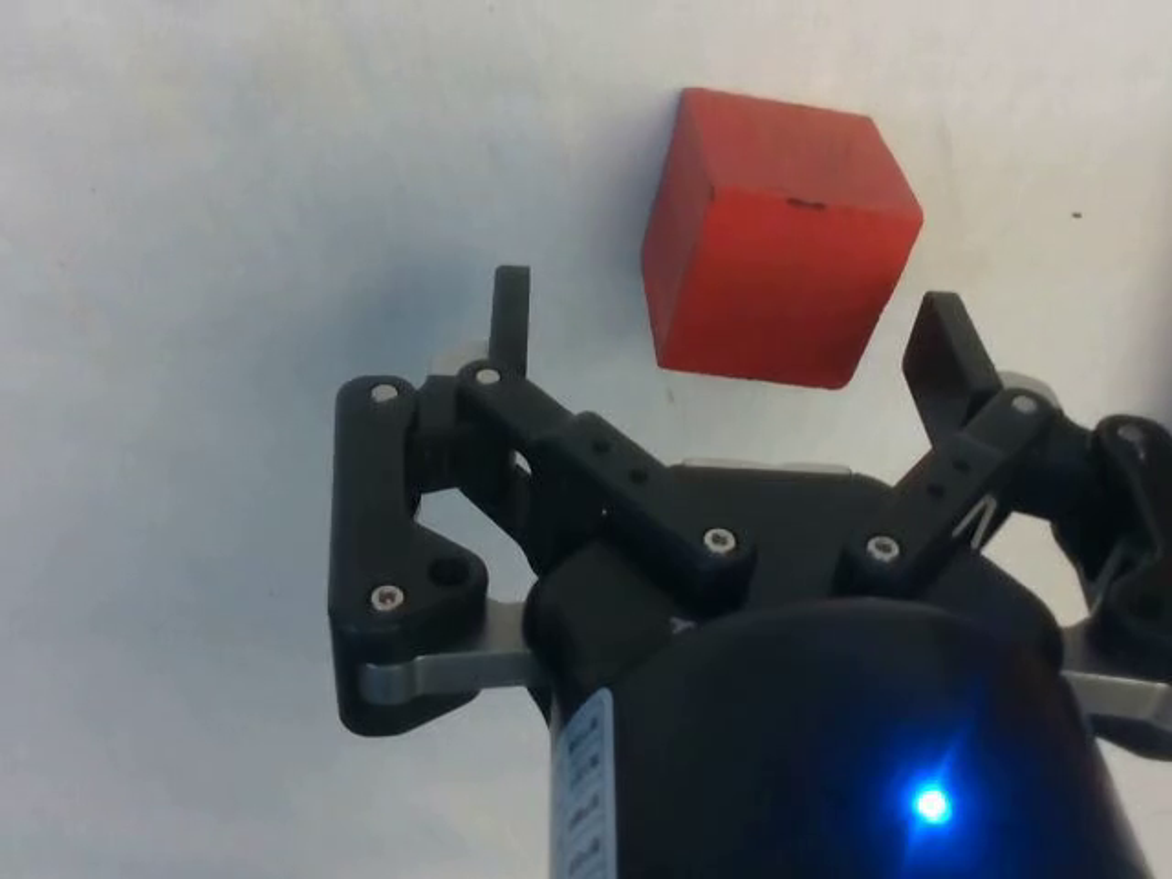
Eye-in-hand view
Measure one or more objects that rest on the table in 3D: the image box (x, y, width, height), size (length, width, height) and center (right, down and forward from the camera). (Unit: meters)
1. red cube: [643, 88, 280, 300], [0.048, 0.048, 0.053], [0.042, -0.050, 0.271] m

